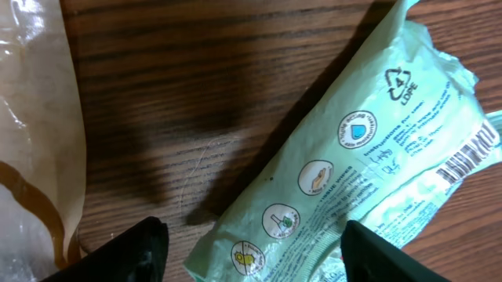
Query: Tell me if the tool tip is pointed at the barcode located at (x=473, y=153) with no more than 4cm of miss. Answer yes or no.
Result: no
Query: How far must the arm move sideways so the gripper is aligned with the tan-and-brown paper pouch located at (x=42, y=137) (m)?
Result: left: 0.065
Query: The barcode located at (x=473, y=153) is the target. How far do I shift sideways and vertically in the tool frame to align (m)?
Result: right: 0.079 / up: 0.029
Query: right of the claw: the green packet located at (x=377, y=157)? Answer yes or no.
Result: yes
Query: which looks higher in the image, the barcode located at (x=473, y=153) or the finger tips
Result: the barcode located at (x=473, y=153)
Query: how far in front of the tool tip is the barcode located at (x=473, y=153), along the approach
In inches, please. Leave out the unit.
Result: 0.3
